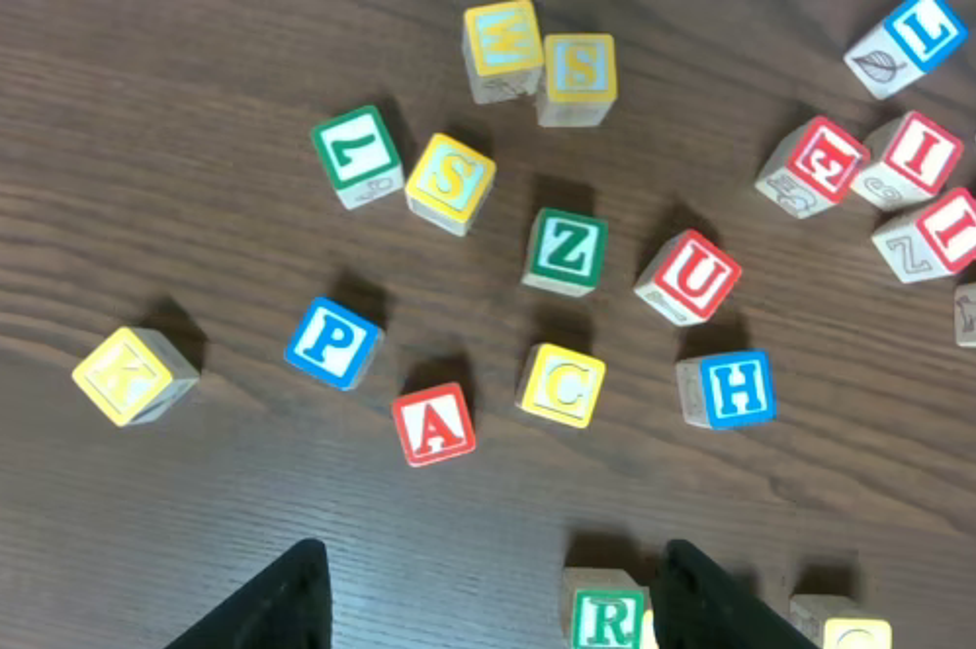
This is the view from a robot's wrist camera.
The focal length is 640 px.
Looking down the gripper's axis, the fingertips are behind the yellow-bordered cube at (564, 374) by 16.7 centimeters.
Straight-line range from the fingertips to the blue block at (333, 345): 18.3 centimeters.
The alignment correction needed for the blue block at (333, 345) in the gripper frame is 6.3 centimeters left and 4.1 centimeters down.
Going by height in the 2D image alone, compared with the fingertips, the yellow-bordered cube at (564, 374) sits higher.
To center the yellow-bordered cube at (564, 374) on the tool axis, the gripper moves 3.3 centimeters right and 5.5 centimeters down.
